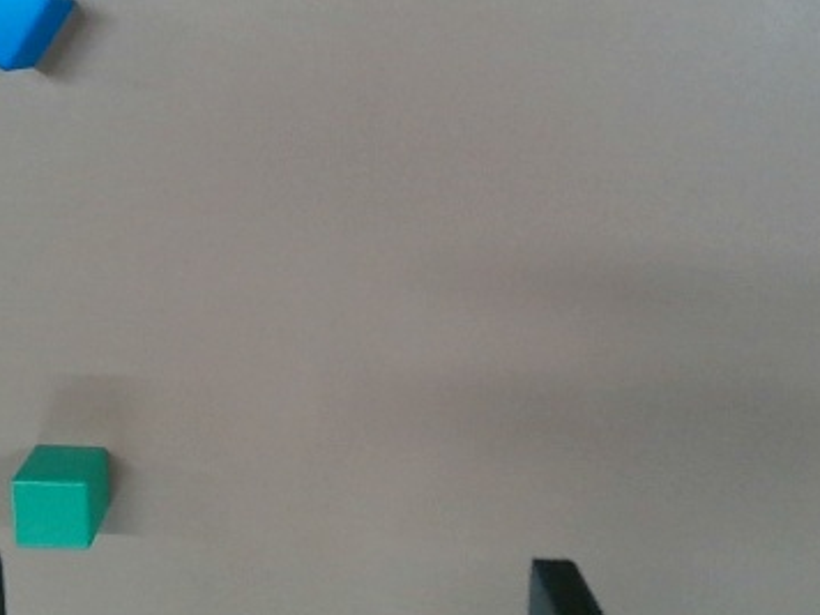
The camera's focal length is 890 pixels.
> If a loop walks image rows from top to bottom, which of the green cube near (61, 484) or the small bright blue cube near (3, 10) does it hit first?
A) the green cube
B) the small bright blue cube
B) the small bright blue cube
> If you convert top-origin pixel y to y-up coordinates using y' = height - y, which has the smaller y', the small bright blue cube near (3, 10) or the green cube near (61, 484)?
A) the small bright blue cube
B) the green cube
B) the green cube
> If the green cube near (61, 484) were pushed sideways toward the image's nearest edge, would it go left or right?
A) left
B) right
A) left
